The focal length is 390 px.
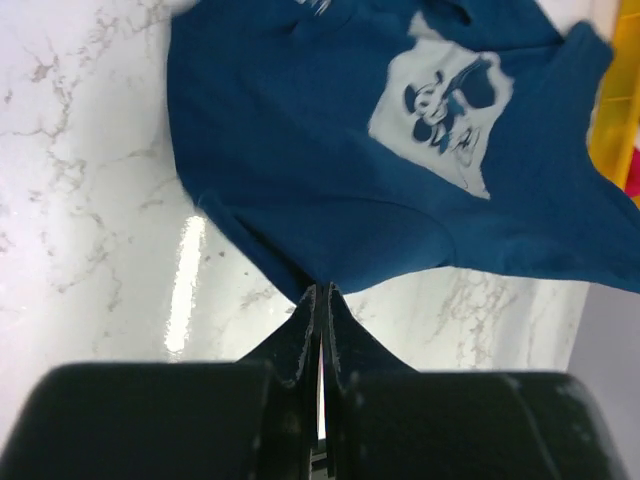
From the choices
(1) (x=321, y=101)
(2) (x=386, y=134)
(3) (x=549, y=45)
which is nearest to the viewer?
(1) (x=321, y=101)

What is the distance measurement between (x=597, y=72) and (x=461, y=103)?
33.2 cm

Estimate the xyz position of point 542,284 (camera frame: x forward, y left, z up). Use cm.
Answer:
(63.8, -35.6, -7.0)

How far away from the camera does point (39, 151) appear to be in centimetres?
22.4

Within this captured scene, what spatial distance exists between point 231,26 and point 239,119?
6.2 cm

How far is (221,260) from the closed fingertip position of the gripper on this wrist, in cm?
17.2

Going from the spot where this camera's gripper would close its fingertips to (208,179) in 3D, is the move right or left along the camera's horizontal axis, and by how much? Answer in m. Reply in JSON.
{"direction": "left", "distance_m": 0.080}

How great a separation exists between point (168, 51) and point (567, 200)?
46.9 centimetres

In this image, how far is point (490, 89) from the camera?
1.473 ft

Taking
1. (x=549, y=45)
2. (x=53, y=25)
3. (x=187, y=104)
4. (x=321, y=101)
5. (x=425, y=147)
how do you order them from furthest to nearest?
(x=549, y=45)
(x=425, y=147)
(x=321, y=101)
(x=187, y=104)
(x=53, y=25)

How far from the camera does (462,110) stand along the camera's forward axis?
1.395ft

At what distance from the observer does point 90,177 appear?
0.241 m

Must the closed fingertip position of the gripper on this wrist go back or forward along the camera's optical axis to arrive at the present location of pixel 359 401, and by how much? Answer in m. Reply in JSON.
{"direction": "back", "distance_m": 0.114}

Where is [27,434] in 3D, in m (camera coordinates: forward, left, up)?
(0.031, 0.023, -0.015)

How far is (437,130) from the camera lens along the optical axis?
407 millimetres

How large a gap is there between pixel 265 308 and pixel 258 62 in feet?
0.635

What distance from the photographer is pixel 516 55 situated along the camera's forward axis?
46.8 cm

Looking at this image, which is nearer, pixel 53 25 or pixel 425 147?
pixel 53 25

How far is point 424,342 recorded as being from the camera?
1.560 feet

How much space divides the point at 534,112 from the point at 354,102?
291 mm

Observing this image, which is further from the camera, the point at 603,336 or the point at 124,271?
the point at 603,336

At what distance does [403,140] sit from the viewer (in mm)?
382

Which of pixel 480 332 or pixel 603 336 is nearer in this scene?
pixel 480 332

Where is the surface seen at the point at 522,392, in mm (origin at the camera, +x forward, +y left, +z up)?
(32, -16, -12)

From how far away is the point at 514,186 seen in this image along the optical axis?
1.548 ft

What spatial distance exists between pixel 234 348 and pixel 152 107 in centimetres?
19.3

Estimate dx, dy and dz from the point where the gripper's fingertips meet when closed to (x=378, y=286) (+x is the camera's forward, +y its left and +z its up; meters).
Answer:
(0.260, -0.057, -0.028)
